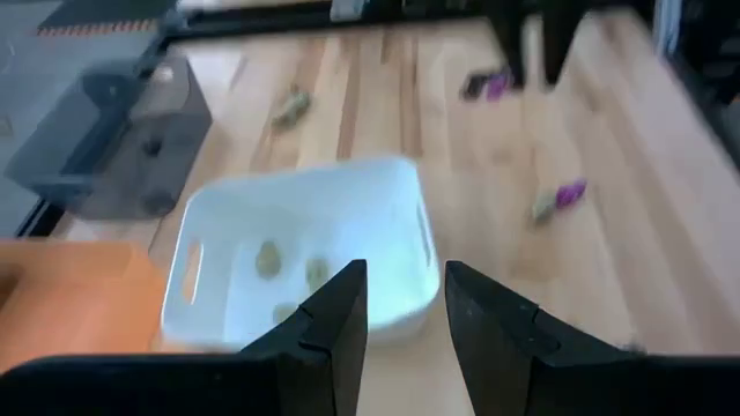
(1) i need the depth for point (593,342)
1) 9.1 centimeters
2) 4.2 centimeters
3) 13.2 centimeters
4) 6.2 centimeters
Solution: 4) 6.2 centimeters
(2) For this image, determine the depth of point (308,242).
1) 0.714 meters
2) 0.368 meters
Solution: 2) 0.368 meters
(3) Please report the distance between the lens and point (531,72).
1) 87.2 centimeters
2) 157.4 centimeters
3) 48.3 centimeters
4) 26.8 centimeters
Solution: 3) 48.3 centimeters
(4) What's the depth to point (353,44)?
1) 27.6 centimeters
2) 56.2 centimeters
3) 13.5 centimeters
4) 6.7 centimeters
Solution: 2) 56.2 centimeters
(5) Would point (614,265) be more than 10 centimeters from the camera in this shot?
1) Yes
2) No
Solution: 1) Yes
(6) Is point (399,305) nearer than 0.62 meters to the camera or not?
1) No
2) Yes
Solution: 2) Yes
